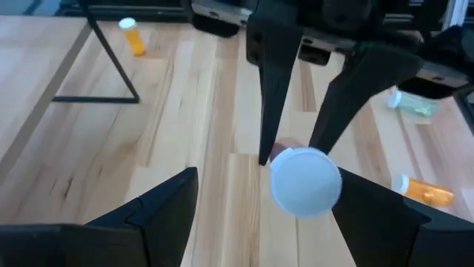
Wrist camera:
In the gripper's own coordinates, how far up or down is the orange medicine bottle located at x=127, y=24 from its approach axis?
up by 94mm
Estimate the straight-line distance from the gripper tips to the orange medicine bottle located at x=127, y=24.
about 404mm
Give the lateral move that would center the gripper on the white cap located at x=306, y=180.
right by 15mm
